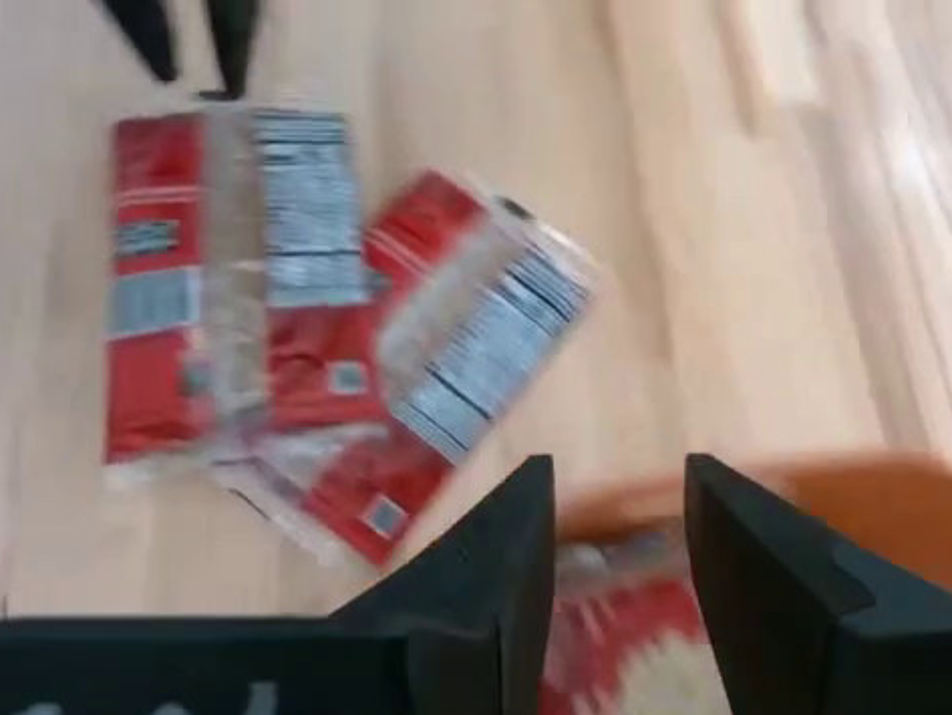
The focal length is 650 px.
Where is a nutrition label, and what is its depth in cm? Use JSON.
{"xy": [302, 144], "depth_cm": 30.9}
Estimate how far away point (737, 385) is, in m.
0.334
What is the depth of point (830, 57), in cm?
42.6
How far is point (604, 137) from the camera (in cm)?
36.6
